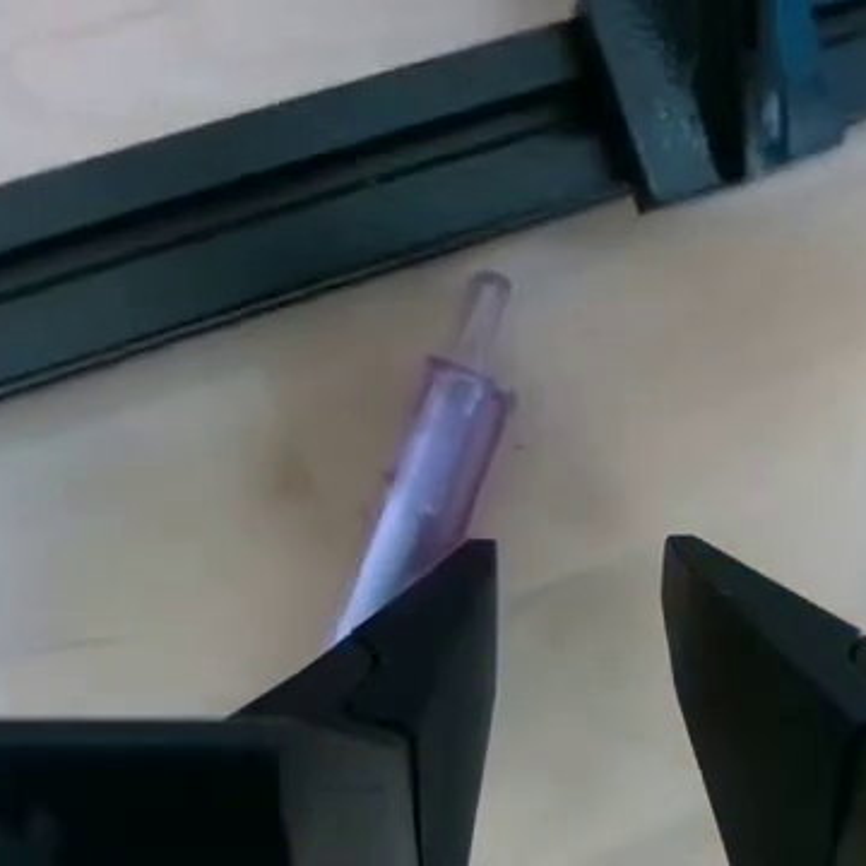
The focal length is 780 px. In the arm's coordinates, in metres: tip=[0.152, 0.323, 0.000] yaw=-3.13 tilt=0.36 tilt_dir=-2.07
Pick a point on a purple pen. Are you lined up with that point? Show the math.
Purple pen: at (426, 470)
Spot straight below the gripper: (579, 570)
Offset right in the picture ≈ -0.023 m
Offset up in the picture ≈ 0.014 m
Picture right, in the arm's axes = (cos(yaw), sin(yaw)) = (cos(-3.13), sin(-3.13)) = (-1.000, -0.012)
Picture up, in the arm's axes = (-sin(yaw), cos(yaw)) = (0.012, -1.000)
Move = offset right × picture right + offset up × picture up = -0.023 × (-1.000, -0.012) + 0.014 × (0.012, -1.000) = (0.023, -0.014) m
Goal = tip + move = (0.152, 0.323) + (0.023, -0.014) = (0.175, 0.309) m
Distance to move = √(0.023² + (-0.014)²) = 0.027 m
Lined up (within 0.02 m)? 0.027 ≥ 0.02, so no
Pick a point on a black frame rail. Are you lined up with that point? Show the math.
Black frame rail: at (222, 205)
Spot straight below the gripper: (579, 570)
Offset right in the picture ≈ -0.045 m
Offset up in the picture ≈ 0.046 m
Picture right, in the arm's axes = (cos(yaw), sin(yaw)) = (cos(-3.13), sin(-3.13)) = (-1.000, -0.012)
Picture up, in the arm's axes = (-sin(yaw), cos(yaw)) = (0.012, -1.000)
Move = offset right × picture right + offset up × picture up = -0.045 × (-1.000, -0.012) + 0.046 × (0.012, -1.000) = (0.046, -0.045) m
Goal = tip + move = (0.152, 0.323) + (0.046, -0.045) = (0.198, 0.278) m
Distance to move = √(0.046² + (-0.045)²) = 0.064 m
Lined up (within 0.02 m)? 0.064 ≥ 0.02, so no
